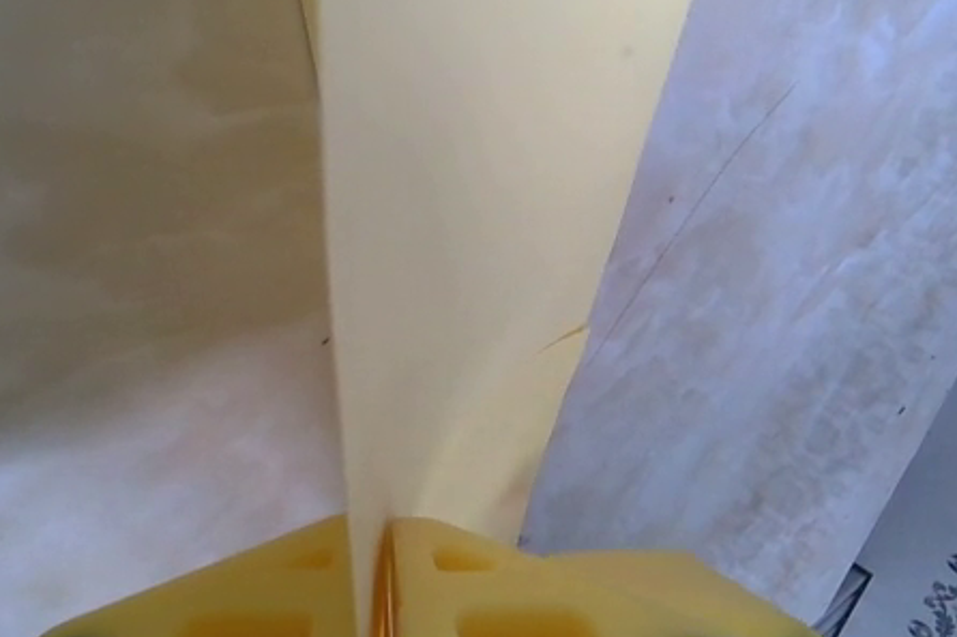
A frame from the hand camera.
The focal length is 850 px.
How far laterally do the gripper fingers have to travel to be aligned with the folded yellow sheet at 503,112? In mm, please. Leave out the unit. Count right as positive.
17
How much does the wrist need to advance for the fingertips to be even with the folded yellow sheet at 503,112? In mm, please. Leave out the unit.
51
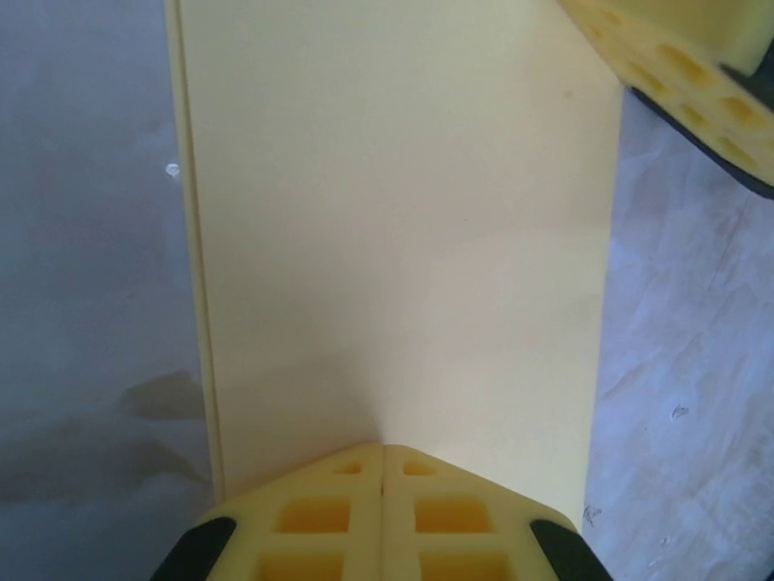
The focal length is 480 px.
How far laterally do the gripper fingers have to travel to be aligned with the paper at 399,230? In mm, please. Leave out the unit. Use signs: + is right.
3
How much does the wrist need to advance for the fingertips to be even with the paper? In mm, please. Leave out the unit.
10
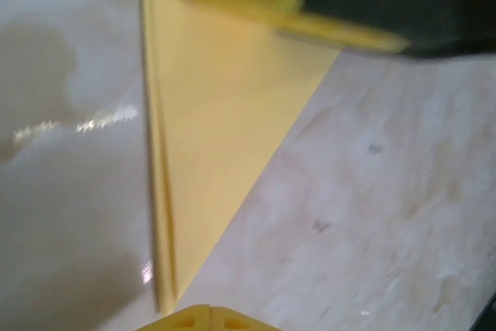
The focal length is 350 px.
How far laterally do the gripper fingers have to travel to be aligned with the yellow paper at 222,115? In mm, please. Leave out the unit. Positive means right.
4
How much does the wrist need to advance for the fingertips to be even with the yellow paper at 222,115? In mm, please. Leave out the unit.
46
